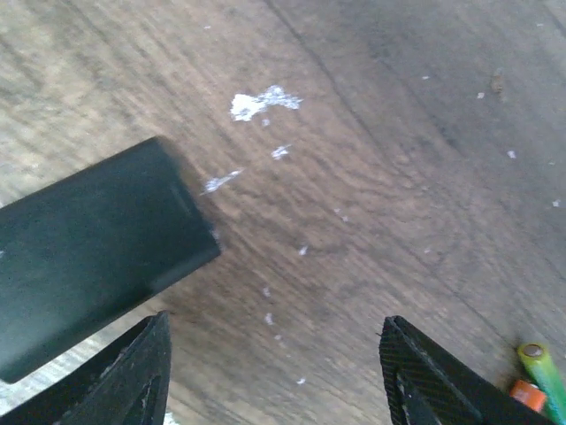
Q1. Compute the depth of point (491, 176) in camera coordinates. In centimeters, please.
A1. 13.7

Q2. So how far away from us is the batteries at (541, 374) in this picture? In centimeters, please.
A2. 13.9

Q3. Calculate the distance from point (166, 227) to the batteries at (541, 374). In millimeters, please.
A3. 157

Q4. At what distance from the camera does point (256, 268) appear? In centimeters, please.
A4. 11.0

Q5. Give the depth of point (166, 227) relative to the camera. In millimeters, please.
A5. 95

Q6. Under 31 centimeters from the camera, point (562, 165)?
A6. Yes

